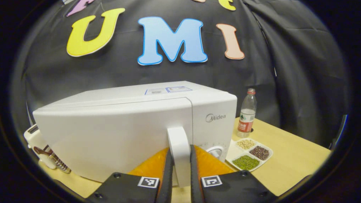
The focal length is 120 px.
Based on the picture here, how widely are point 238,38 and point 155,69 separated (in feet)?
2.05

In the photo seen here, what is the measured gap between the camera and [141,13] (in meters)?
0.39

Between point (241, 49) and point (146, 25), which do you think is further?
point (241, 49)

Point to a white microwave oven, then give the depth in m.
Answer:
(136,121), 0.127 m

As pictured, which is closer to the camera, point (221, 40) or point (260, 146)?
point (260, 146)

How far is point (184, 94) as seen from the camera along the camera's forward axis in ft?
0.59

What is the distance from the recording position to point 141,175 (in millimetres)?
77

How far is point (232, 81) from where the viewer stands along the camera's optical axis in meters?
0.62

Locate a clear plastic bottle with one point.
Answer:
[247, 114]

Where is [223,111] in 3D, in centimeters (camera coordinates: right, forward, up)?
(6.2, 15.7, -1.6)

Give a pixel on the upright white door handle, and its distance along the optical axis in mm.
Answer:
[178,142], 121 mm

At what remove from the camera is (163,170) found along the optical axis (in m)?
0.09

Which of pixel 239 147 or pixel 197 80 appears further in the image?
pixel 197 80

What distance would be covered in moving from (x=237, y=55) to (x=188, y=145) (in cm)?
72.5

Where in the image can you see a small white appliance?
[36,139]

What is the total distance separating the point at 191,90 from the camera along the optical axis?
206mm

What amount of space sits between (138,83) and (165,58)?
0.19 meters

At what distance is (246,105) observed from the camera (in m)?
0.39

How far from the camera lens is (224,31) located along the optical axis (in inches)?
22.13

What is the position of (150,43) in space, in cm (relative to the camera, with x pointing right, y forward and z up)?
(-13.9, 45.4, 30.8)

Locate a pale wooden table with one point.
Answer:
(289, 164)

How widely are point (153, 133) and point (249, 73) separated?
29.66 inches
